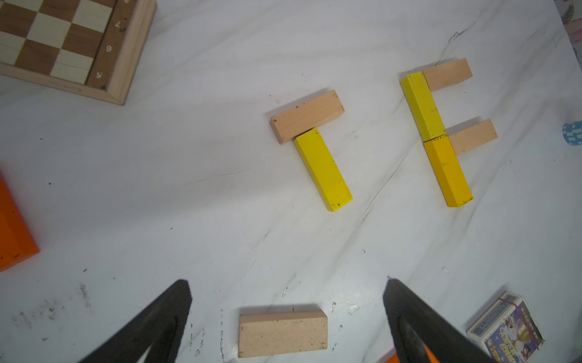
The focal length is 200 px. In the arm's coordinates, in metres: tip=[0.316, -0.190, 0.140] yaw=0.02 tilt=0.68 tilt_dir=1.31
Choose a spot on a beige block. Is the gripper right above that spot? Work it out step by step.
Beige block: pixel (271, 334)
Going straight down, the gripper lands at: (262, 249)
Gap right in the picture ≈ 0.010 m
Gap up in the picture ≈ -0.072 m
Picture right, in the arm's axes = (cos(yaw), sin(yaw)) = (cos(0.02), sin(0.02)) = (1.000, 0.020)
Picture up, in the arm's axes = (-sin(yaw), cos(yaw)) = (-0.020, 1.000)
Move = gap right * picture right + gap up * picture up = 0.010 * (1.000, 0.020) + (-0.072) * (-0.020, 1.000) = (0.011, -0.072) m
New position = tip + move = (0.316, -0.190) + (0.011, -0.072) = (0.327, -0.262) m
Distance to move = sqrt(0.011^2 + (-0.072)^2) = 0.073 m
Lined up (within 0.02 m)? 0.073 >= 0.02, so no
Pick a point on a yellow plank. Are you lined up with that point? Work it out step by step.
Yellow plank: pixel (415, 86)
Going straight down, the gripper lands at: (262, 249)
Gap right in the picture ≈ 0.202 m
Gap up in the picture ≈ 0.195 m
Picture right, in the arm's axes = (cos(yaw), sin(yaw)) = (cos(0.02), sin(0.02)) = (1.000, 0.020)
Picture up, in the arm's axes = (-sin(yaw), cos(yaw)) = (-0.020, 1.000)
Move = gap right * picture right + gap up * picture up = 0.202 * (1.000, 0.020) + 0.195 * (-0.020, 1.000) = (0.198, 0.199) m
New position = tip + move = (0.316, -0.190) + (0.198, 0.199) = (0.514, 0.009) m
Distance to move = sqrt(0.198^2 + 0.199^2) = 0.281 m
Lined up (within 0.02 m)? 0.281 >= 0.02, so no
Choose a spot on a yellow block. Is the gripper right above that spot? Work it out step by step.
Yellow block: pixel (318, 160)
Going straight down, the gripper lands at: (262, 249)
Gap right in the picture ≈ 0.060 m
Gap up in the picture ≈ 0.091 m
Picture right, in the arm's axes = (cos(yaw), sin(yaw)) = (cos(0.02), sin(0.02)) = (1.000, 0.020)
Picture up, in the arm's axes = (-sin(yaw), cos(yaw)) = (-0.020, 1.000)
Move = gap right * picture right + gap up * picture up = 0.060 * (1.000, 0.020) + 0.091 * (-0.020, 1.000) = (0.058, 0.092) m
New position = tip + move = (0.316, -0.190) + (0.058, 0.092) = (0.374, -0.098) m
Distance to move = sqrt(0.058^2 + 0.092^2) = 0.109 m
Lined up (within 0.02 m)? 0.109 >= 0.02, so no
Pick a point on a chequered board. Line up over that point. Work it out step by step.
Chequered board: pixel (51, 32)
Going straight down, the gripper lands at: (262, 249)
Gap right in the picture ≈ -0.189 m
Gap up in the picture ≈ 0.182 m
Picture right, in the arm's axes = (cos(yaw), sin(yaw)) = (cos(0.02), sin(0.02)) = (1.000, 0.020)
Picture up, in the arm's axes = (-sin(yaw), cos(yaw)) = (-0.020, 1.000)
Move = gap right * picture right + gap up * picture up = -0.189 * (1.000, 0.020) + 0.182 * (-0.020, 1.000) = (-0.193, 0.178) m
New position = tip + move = (0.316, -0.190) + (-0.193, 0.178) = (0.123, -0.012) m
Distance to move = sqrt((-0.193)^2 + 0.178^2) = 0.263 m
Lined up before the move (within 0.02 m)? 0.263 >= 0.02, so no
